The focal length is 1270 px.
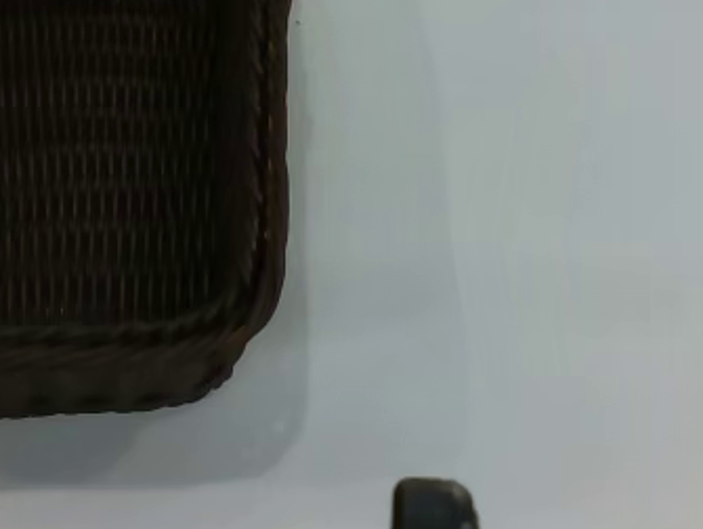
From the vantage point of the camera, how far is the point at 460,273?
0.537 metres

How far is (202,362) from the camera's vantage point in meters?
0.437

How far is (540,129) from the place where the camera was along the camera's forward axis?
579 millimetres

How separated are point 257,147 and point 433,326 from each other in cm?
11.7

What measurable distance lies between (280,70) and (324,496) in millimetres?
162

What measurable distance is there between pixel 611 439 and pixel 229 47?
225 mm

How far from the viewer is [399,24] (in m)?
0.609

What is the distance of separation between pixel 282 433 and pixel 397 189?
125 mm

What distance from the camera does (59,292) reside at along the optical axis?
52.1 centimetres

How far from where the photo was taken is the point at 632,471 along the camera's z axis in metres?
0.494

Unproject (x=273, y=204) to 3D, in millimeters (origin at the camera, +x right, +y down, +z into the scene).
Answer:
(-27, -21, 445)

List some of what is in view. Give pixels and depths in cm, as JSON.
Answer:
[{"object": "black basket", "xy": [13, 106], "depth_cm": 57.1}]

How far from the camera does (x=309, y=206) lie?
55.2 cm

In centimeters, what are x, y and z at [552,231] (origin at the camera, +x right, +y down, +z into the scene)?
(8.6, -1.4, 55.0)

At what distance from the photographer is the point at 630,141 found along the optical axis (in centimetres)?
57.7
